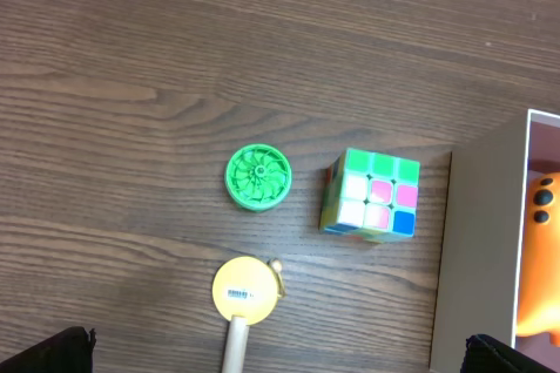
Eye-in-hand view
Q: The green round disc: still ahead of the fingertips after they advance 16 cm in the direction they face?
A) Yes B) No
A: A
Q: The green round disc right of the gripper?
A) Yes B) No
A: B
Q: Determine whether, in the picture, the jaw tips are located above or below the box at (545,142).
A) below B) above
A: A
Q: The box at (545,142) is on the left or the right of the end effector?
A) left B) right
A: B
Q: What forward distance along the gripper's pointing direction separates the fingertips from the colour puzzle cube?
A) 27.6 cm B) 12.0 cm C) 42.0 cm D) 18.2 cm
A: D
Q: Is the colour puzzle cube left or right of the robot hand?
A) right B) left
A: A
